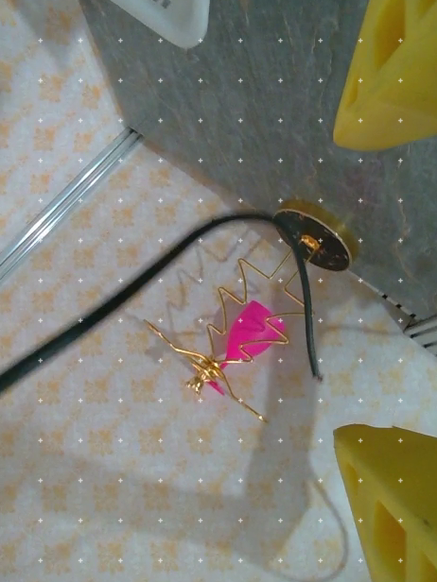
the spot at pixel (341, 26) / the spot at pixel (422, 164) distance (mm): 157
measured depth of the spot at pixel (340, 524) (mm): 638
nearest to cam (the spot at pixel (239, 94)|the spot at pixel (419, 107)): spot at pixel (419, 107)
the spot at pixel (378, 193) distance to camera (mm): 457
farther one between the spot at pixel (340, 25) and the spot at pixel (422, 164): spot at pixel (422, 164)
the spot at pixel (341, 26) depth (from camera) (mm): 319
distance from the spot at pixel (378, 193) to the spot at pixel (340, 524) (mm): 556
